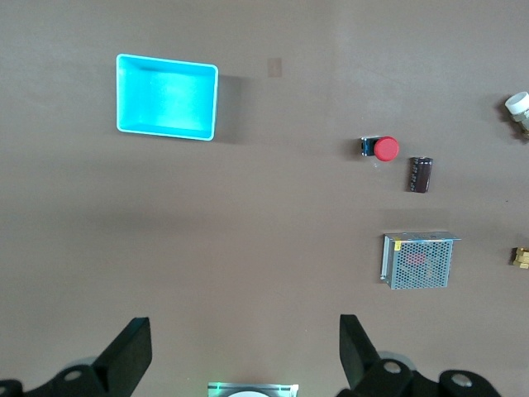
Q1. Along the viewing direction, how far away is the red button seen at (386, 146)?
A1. Estimated at 20 in.

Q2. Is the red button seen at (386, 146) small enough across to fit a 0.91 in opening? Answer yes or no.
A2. No

